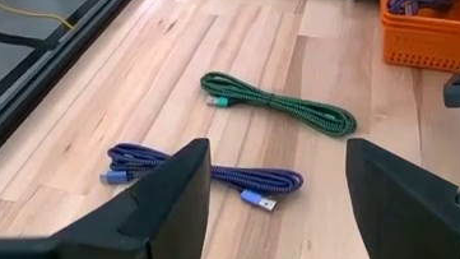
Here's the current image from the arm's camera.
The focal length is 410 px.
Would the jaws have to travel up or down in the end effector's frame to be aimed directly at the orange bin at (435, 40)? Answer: Go down.
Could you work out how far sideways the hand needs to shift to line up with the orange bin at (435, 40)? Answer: About 0.188 meters right.
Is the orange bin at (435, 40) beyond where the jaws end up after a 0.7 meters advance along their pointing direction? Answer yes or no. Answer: No
